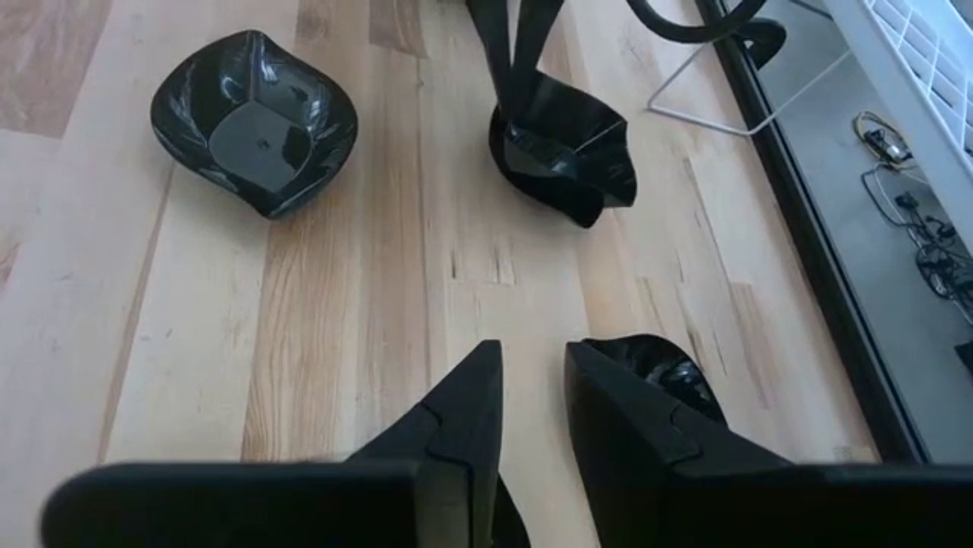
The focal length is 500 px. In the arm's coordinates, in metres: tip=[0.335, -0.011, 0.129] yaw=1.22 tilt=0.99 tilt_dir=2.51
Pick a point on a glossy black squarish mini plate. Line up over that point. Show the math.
Glossy black squarish mini plate: pixel (254, 119)
Where the gripper would land: (390, 472)
Offset right in the picture ≈ -0.093 m
Offset up in the picture ≈ 0.153 m
Picture right, in the arm's axes = (cos(yaw), sin(yaw)) = (cos(1.22), sin(1.22)) = (0.344, 0.939)
Picture up, in the arm's axes = (-sin(yaw), cos(yaw)) = (-0.939, 0.344)
Move = offset right * picture right + offset up * picture up = -0.093 * (0.344, 0.939) + 0.153 * (-0.939, 0.344) = (-0.176, -0.035) m
New position = tip + move = (0.335, -0.011) + (-0.176, -0.035) = (0.159, -0.046) m
Distance to move = sqrt((-0.176)^2 + (-0.035)^2) = 0.179 m
Lined up before moving (within 0.02 m)? 0.179 >= 0.02, so no
